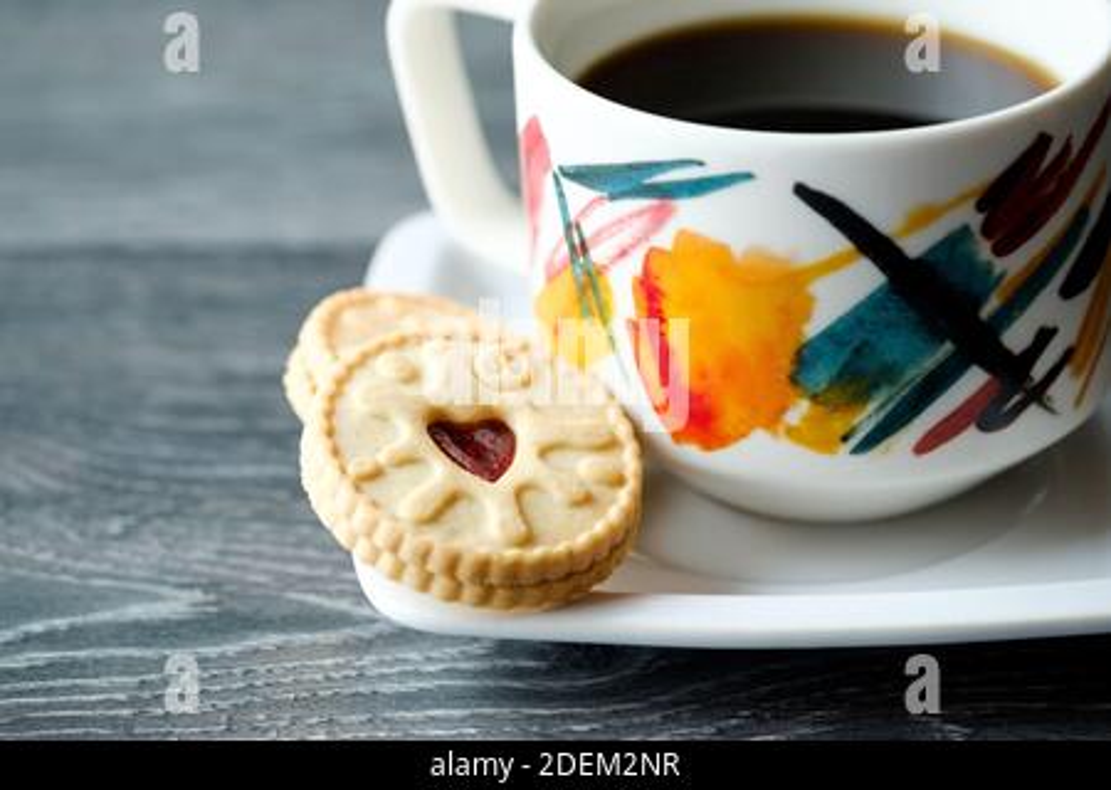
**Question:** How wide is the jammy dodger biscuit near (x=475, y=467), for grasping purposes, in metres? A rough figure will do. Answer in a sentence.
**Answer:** A grasp on the jammy dodger biscuit near (x=475, y=467) requires a jaw opening of about 0.06 m.

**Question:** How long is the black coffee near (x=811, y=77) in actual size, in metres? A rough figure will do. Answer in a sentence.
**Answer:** At its longest, the black coffee near (x=811, y=77) measures roughly 0.09 m.

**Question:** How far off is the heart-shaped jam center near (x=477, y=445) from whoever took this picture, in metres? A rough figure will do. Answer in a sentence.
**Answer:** From where the picture was taken, the heart-shaped jam center near (x=477, y=445) is about 0.50 m away.

